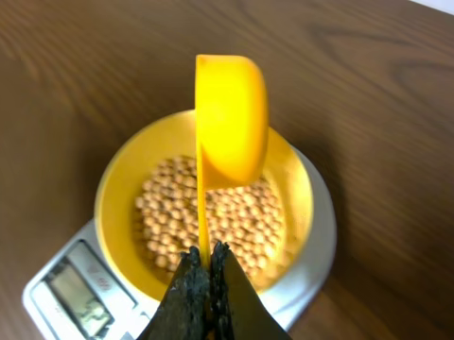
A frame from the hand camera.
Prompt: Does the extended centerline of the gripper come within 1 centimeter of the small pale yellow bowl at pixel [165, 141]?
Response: No

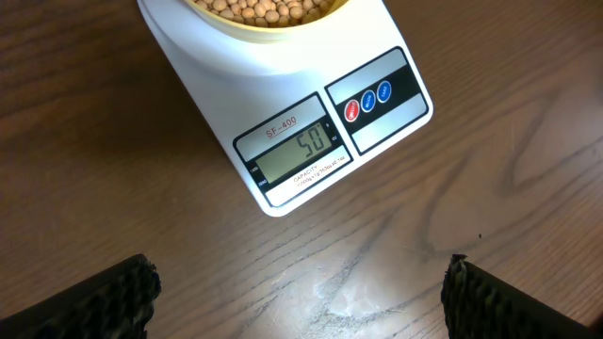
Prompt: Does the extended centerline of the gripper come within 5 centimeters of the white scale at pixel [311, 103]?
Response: Yes

